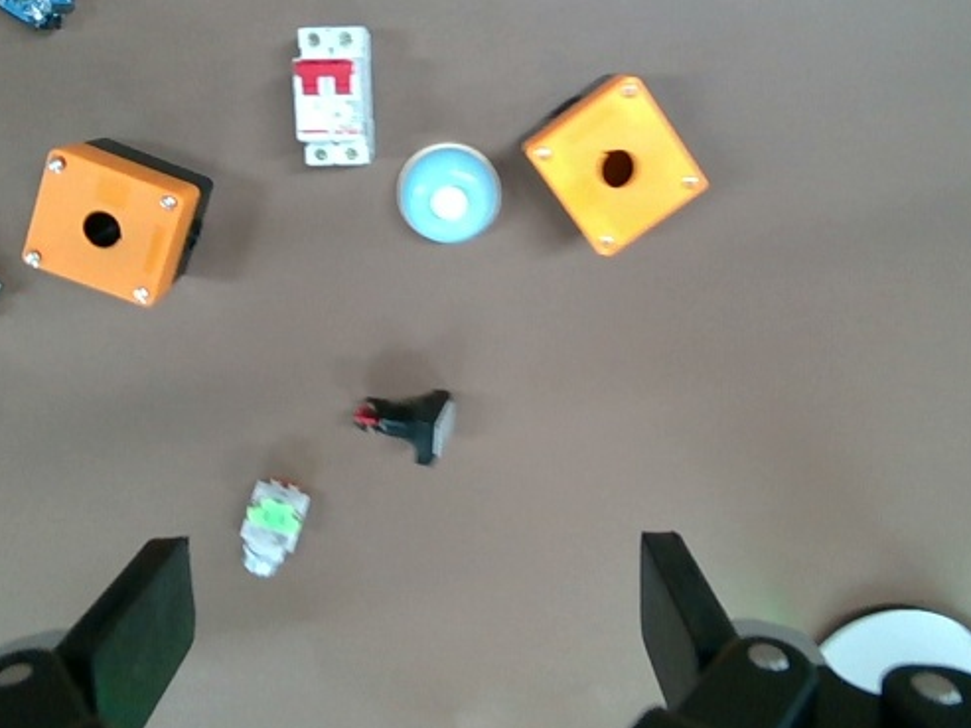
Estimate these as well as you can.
- How far is it, along the gripper's heading, from the fingertips to the breaker near [332, 66]? No need to be exact.
- 26 cm
- The breaker near [332, 66]: left or right of the hand?
- left
